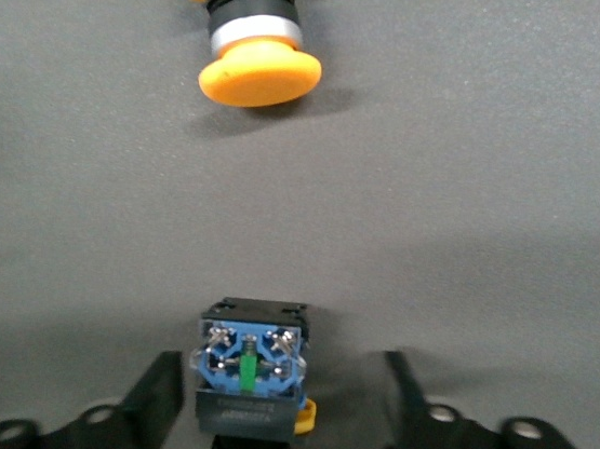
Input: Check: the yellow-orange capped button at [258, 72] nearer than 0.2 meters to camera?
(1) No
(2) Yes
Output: 2
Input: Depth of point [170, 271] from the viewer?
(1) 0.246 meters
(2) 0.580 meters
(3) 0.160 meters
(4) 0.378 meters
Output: 3
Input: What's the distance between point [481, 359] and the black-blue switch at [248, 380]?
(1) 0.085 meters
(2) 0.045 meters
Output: 1
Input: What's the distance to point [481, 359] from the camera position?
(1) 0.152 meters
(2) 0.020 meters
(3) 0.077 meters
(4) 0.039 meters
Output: 1
